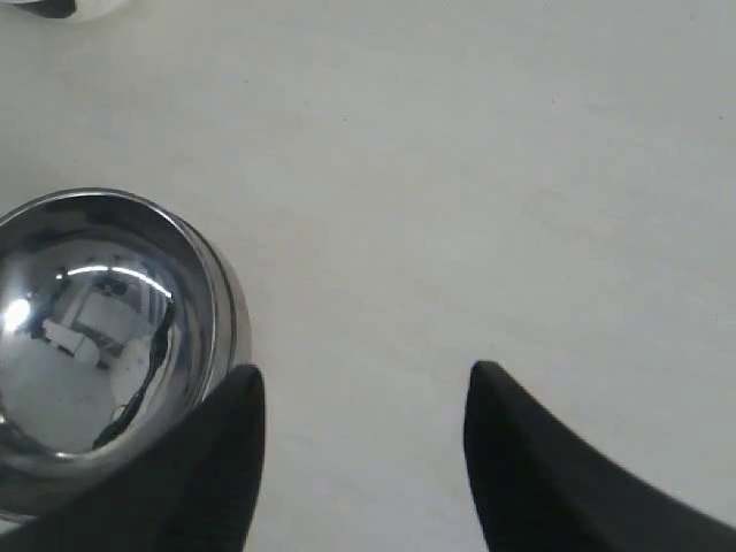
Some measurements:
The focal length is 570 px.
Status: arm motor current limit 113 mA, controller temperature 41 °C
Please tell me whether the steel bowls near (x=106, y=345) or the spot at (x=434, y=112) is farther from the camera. the spot at (x=434, y=112)
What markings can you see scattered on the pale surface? Tiny dark specks
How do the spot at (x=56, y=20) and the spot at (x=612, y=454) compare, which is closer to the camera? the spot at (x=612, y=454)
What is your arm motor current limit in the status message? 113 mA
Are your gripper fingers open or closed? They are open, with a clear gap between them.
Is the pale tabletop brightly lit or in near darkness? It is fairly evenly lit, with no deep darkness over it.
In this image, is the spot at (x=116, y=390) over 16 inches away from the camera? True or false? false
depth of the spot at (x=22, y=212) 10.1 inches
